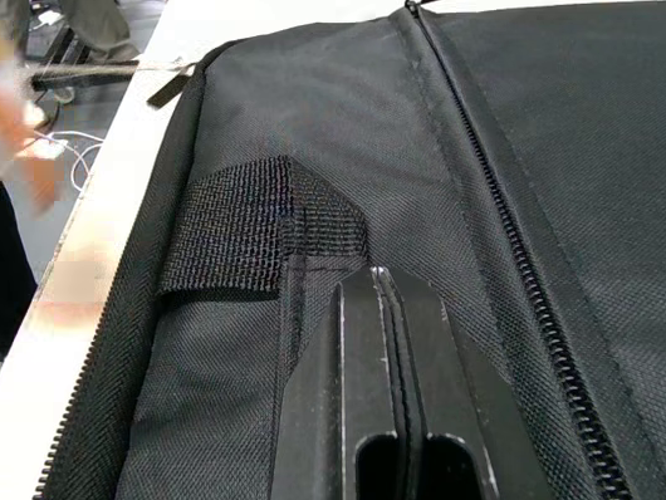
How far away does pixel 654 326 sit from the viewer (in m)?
0.093

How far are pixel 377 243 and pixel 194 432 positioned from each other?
56 mm

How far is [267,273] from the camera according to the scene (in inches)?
4.48

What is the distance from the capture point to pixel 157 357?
109 millimetres

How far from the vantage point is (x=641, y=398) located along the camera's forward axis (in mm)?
83

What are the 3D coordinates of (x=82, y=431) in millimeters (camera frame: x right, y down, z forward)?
(-47, 34, 93)

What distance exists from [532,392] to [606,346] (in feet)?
0.060

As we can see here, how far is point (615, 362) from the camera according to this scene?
87 millimetres

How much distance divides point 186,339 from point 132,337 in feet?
0.038

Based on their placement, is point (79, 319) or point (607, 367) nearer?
point (607, 367)

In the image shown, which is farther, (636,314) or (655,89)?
(655,89)

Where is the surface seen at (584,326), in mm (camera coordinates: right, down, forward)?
(47, 14, 92)

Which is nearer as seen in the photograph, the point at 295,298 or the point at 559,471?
the point at 559,471

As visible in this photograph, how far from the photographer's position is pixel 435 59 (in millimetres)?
175

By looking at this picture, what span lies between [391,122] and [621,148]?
0.066m

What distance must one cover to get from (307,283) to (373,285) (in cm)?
3.3

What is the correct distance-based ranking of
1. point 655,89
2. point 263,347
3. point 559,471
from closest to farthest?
point 559,471 → point 263,347 → point 655,89

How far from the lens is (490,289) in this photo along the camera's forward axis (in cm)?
10.2

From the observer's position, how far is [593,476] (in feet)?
0.241

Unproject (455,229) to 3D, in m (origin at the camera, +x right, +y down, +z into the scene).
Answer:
(0.030, -0.005, 0.120)

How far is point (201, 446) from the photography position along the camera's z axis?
93 mm

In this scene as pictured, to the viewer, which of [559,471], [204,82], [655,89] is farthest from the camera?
[204,82]

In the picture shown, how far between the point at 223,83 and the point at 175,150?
50 mm
